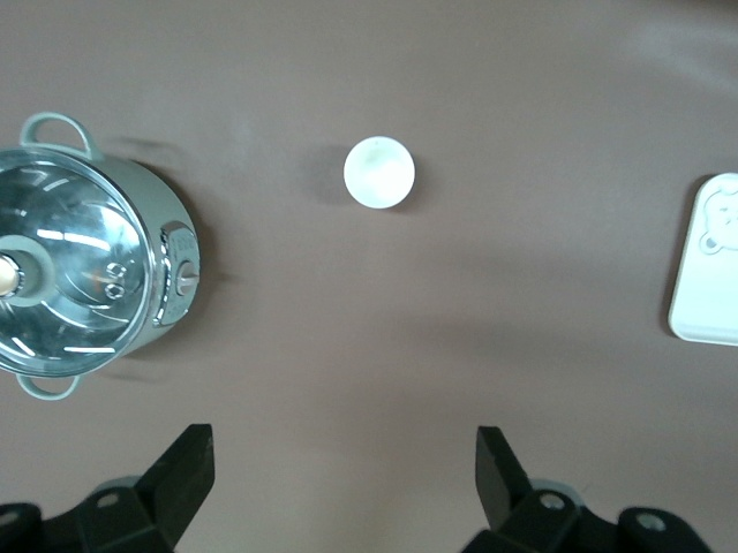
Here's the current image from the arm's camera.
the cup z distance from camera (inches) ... 20.3
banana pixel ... No banana visible
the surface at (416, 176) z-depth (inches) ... 22.6
